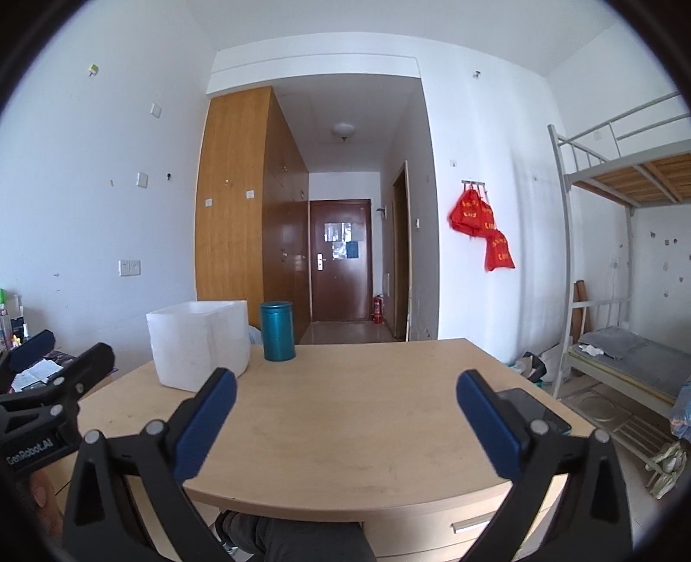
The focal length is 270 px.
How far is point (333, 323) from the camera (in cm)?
434.2
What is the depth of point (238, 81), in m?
1.581
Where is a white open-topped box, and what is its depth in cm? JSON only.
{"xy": [199, 346], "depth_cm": 43.1}
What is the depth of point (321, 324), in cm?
427.7
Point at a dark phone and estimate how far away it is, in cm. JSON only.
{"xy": [536, 408], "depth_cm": 32.7}
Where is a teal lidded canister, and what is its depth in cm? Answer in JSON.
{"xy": [277, 330], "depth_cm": 64.7}
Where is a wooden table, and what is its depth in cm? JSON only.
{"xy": [345, 414], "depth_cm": 40.0}
